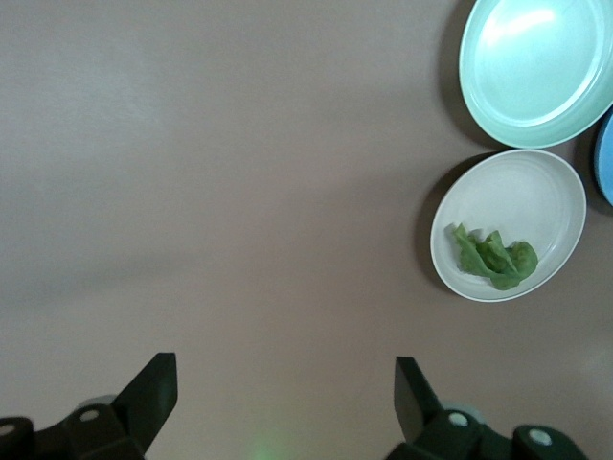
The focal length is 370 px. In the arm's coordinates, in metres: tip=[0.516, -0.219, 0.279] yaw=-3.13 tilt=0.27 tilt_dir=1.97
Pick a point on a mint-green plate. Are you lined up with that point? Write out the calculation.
Mint-green plate: at (537, 57)
Going straight down, the gripper lands at: (274, 208)
Error right in the image ≈ 0.290 m
Error up in the image ≈ 0.158 m
Image right, in the arm's axes = (cos(yaw), sin(yaw)) = (cos(-3.13), sin(-3.13)) = (-1.000, -0.012)
Image up, in the arm's axes = (-sin(yaw), cos(yaw)) = (0.012, -1.000)
Move = error right × image right + error up × image up = 0.290 × (-1.000, -0.012) + 0.158 × (0.012, -1.000) = (-0.288, -0.161) m
Goal = tip + move = (0.516, -0.219) + (-0.288, -0.161) = (0.228, -0.380) m
Distance to move = √((-0.288)² + (-0.161)²) = 0.330 m
Lined up (within 0.02 m)? 0.330 ≥ 0.02, so no
